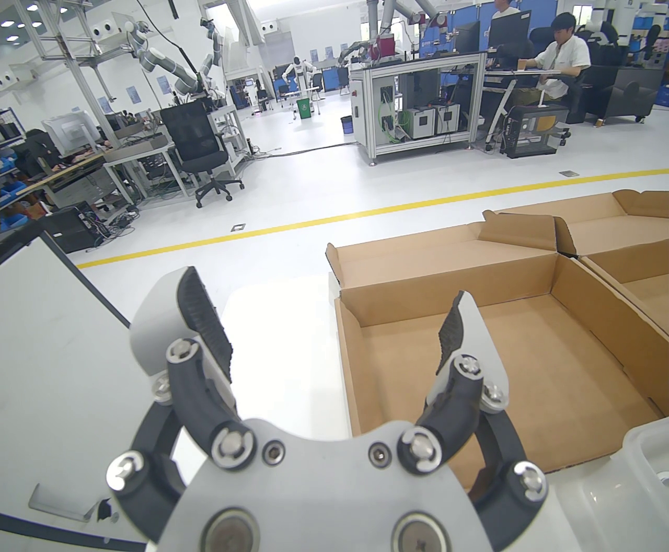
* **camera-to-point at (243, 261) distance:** 1.87 meters.
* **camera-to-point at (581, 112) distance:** 2.80 meters.
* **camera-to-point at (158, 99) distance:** 3.51 meters.
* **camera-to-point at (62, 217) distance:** 2.35 meters.
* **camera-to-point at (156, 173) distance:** 3.47 meters.
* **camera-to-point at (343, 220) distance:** 2.06 meters.
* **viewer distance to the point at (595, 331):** 0.29 meters.
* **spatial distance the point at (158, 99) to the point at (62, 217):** 2.35 meters.
